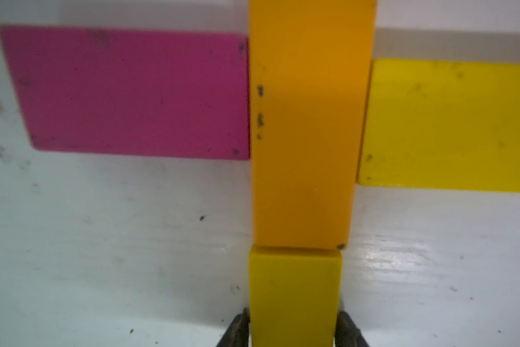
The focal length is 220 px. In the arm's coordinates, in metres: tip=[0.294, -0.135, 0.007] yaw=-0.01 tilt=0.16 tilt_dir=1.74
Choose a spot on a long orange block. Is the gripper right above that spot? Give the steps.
Long orange block: pixel (310, 38)
Spot straight below the gripper: (293, 324)
Gap right in the image ≈ 0.006 m
Gap up in the image ≈ 0.094 m
Image right, in the arm's axes = (cos(yaw), sin(yaw)) = (cos(-0.01), sin(-0.01)) = (1.000, -0.010)
Image up, in the arm's axes = (-sin(yaw), cos(yaw)) = (0.010, 1.000)
Move = gap right × image right + gap up × image up = 0.006 × (1.000, -0.010) + 0.094 × (0.010, 1.000) = (0.007, 0.094) m
New position = tip + move = (0.294, -0.135) + (0.007, 0.094) = (0.301, -0.041) m
Distance to move = √(0.007² + 0.094²) = 0.094 m
Lined up (within 0.02 m)? 0.094 ≥ 0.02, so no
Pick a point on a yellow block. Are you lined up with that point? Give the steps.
Yellow block: pixel (468, 125)
Spot straight below the gripper: (293, 324)
Gap right in the image ≈ 0.046 m
Gap up in the image ≈ 0.076 m
Image right, in the arm's axes = (cos(yaw), sin(yaw)) = (cos(-0.01), sin(-0.01)) = (1.000, -0.010)
Image up, in the arm's axes = (-sin(yaw), cos(yaw)) = (0.010, 1.000)
Move = gap right × image right + gap up × image up = 0.046 × (1.000, -0.010) + 0.076 × (0.010, 1.000) = (0.047, 0.076) m
New position = tip + move = (0.294, -0.135) + (0.047, 0.076) = (0.341, -0.059) m
Distance to move = √(0.047² + 0.076²) = 0.089 m
Lined up (within 0.02 m)? 0.089 ≥ 0.02, so no
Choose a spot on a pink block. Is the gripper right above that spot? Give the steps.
Pink block: pixel (117, 90)
Spot straight below the gripper: (293, 324)
Gap right in the image ≈ -0.043 m
Gap up in the image ≈ 0.085 m
Image right, in the arm's axes = (cos(yaw), sin(yaw)) = (cos(-0.01), sin(-0.01)) = (1.000, -0.010)
Image up, in the arm's axes = (-sin(yaw), cos(yaw)) = (0.010, 1.000)
Move = gap right × image right + gap up × image up = -0.043 × (1.000, -0.010) + 0.085 × (0.010, 1.000) = (-0.042, 0.085) m
New position = tip + move = (0.294, -0.135) + (-0.042, 0.085) = (0.252, -0.050) m
Distance to move = √((-0.042)² + 0.085²) = 0.095 m
Lined up (within 0.02 m)? 0.095 ≥ 0.02, so no
